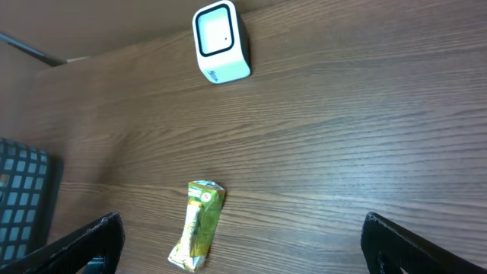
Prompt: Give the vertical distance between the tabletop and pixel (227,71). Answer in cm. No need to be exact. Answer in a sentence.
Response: It's 3 cm up.

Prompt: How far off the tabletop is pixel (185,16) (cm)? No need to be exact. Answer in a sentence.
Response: It's 3 cm up.

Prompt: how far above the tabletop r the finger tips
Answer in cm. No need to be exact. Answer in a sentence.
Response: The tips are 30 cm up.

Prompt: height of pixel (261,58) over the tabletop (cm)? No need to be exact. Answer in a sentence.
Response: Its height is 0 cm.

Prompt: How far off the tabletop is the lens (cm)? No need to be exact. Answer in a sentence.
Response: It's 39 cm up.

